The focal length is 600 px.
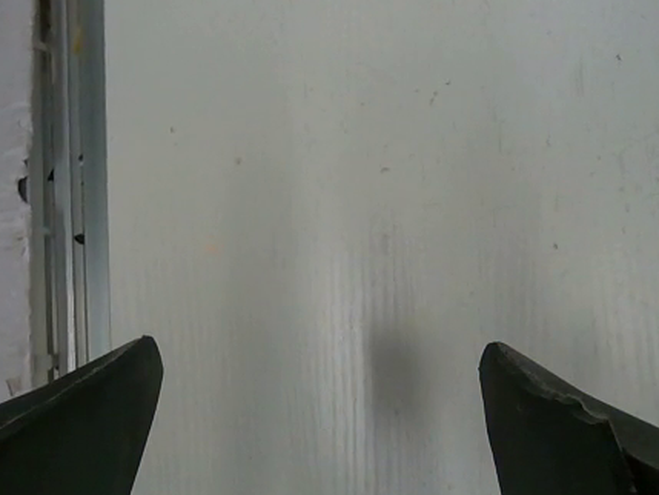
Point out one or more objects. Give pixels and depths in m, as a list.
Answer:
- metal rail (68,143): 0.299 m

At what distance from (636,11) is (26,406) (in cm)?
22.8

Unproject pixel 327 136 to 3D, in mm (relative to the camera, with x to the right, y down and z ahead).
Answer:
(-1, -45, 252)

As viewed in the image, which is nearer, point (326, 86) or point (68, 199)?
point (326, 86)

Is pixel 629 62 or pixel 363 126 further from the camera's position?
pixel 363 126

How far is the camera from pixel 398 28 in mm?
247

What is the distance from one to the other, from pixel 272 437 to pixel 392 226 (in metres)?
0.099

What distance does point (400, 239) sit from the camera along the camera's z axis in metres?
0.237

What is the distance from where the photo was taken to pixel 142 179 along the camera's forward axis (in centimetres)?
28.1

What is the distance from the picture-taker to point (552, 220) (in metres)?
0.218

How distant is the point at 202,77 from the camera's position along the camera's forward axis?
0.276 m

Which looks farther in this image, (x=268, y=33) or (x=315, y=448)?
(x=268, y=33)

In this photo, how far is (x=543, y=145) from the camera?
0.730 feet

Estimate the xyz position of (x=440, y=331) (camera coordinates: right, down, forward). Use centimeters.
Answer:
(4.2, 3.2, 22.7)

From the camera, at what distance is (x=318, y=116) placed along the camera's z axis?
0.834 feet

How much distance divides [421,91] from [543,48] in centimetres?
4.7

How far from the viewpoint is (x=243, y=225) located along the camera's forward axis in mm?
260
